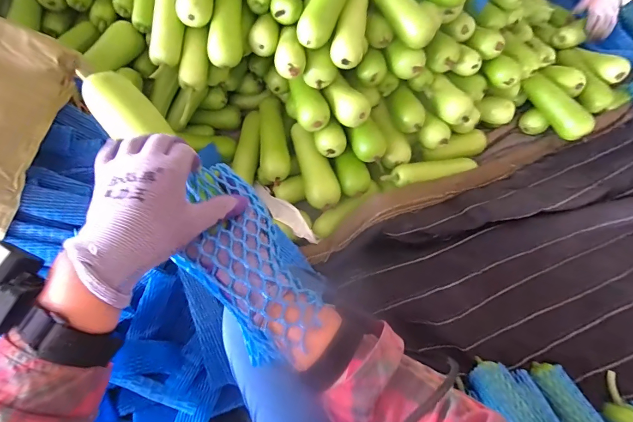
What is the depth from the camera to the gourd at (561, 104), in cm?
90.9
